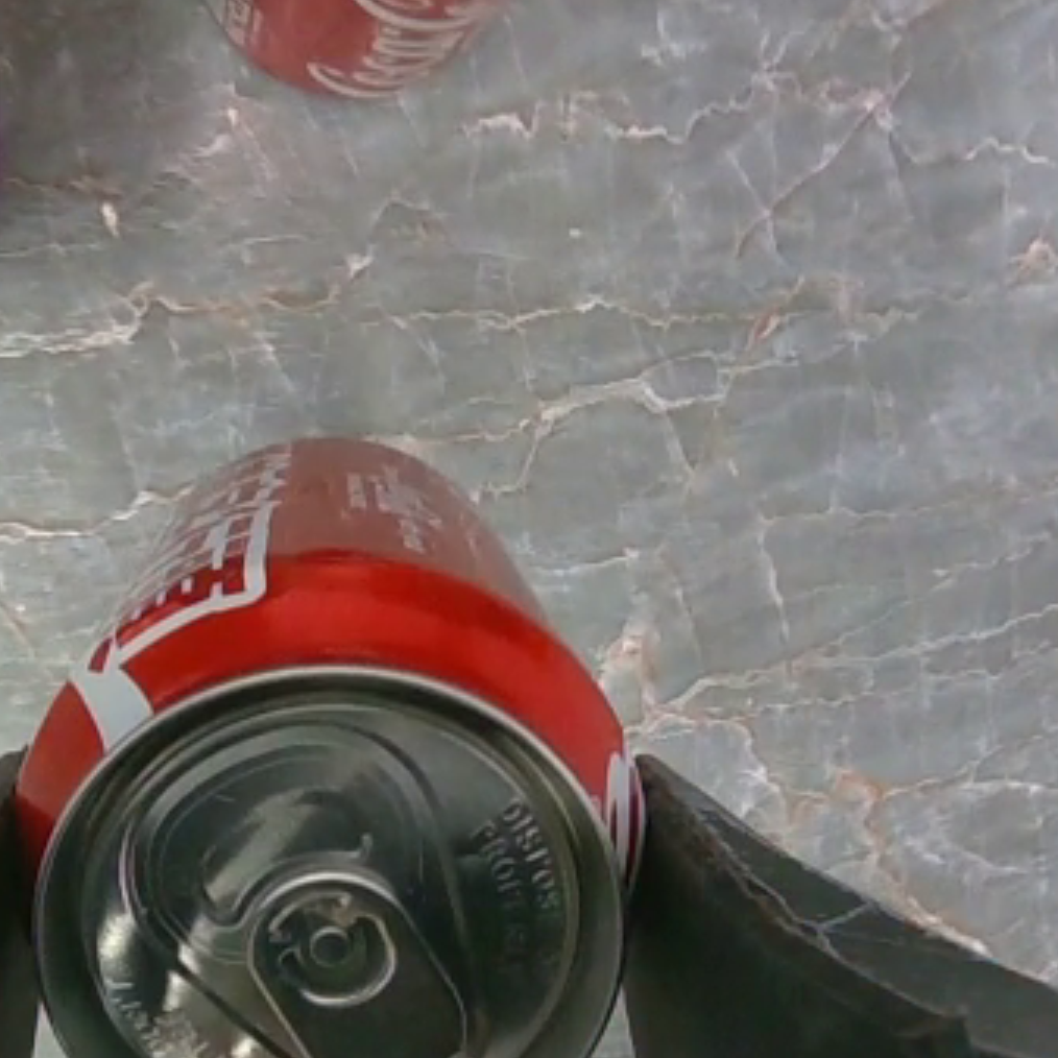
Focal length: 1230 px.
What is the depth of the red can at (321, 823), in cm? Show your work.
Actual span ~ 5.8 cm
Edges: (83, 668), (607, 1010)
Span in the image = sqrt((607 - 83)**2 + (1010 - 668)**2) = 626 px
Distance from the camera = focal length * actual span / span in the image = 1230 * 5.8 / 626 = 11.4 cm
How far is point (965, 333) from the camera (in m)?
0.29
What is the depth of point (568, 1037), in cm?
11.4
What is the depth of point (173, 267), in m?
0.26
